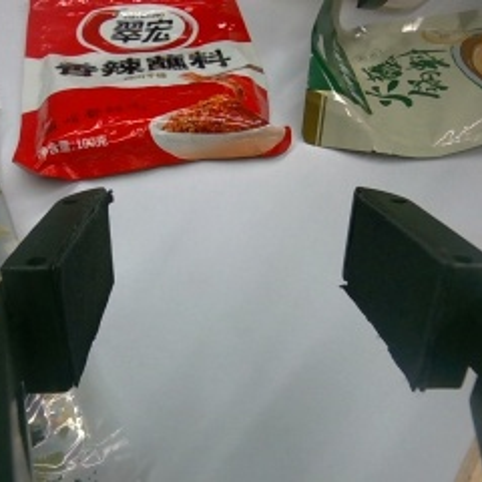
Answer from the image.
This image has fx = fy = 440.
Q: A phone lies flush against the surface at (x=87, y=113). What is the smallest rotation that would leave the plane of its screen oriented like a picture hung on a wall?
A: 88°
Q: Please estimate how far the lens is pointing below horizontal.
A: 54°
